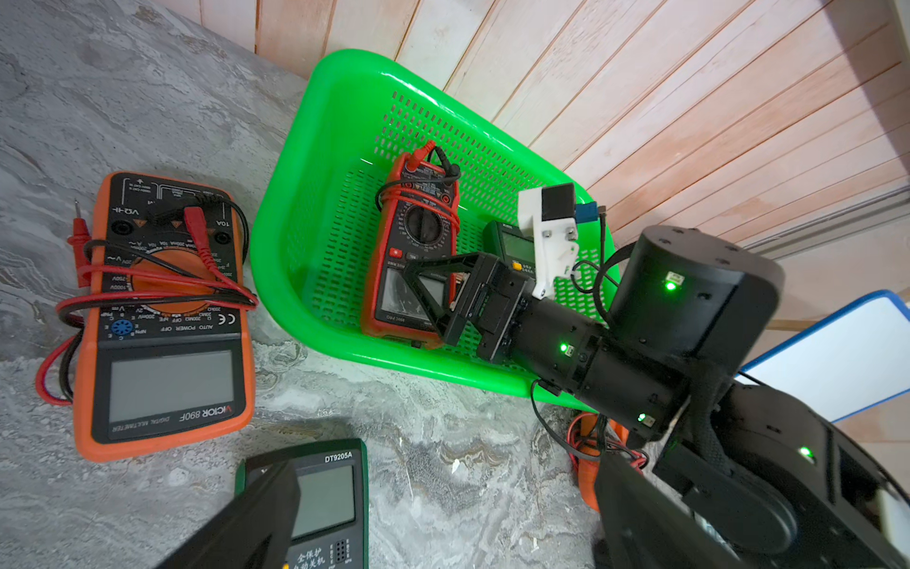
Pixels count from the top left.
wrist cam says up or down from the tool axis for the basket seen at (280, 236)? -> up
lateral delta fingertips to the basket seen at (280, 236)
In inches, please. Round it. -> left 4
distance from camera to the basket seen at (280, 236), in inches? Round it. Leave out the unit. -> 8
